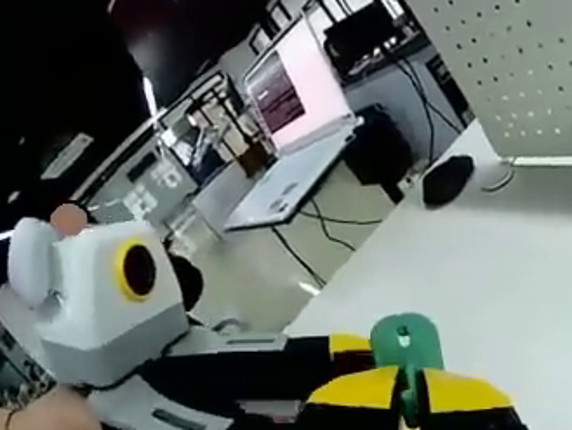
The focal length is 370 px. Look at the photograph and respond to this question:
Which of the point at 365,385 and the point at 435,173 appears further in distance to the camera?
the point at 435,173

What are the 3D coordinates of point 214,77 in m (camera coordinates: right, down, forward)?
(-1.097, -1.863, 4.891)

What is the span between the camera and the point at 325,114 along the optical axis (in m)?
0.726

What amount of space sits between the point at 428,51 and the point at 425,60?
78 mm

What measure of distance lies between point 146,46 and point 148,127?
16.542ft

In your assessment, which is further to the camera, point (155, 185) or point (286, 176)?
point (155, 185)

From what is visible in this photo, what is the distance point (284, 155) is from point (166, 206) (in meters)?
5.098

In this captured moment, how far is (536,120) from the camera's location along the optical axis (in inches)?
13.21

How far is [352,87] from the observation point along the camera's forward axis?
8.862 ft

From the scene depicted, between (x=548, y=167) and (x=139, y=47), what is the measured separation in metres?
0.936

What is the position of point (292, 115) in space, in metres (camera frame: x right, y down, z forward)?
(0.010, -0.223, 0.823)

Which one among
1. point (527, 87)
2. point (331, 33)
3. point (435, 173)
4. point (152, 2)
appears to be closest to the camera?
point (527, 87)

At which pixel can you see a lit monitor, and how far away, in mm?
(289, 91), 787 mm

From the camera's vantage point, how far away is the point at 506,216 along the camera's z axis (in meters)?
0.361

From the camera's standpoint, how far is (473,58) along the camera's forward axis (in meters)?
0.352

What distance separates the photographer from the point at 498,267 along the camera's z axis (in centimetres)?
31.6

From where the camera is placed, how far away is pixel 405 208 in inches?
21.75

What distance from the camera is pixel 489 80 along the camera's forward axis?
356 mm
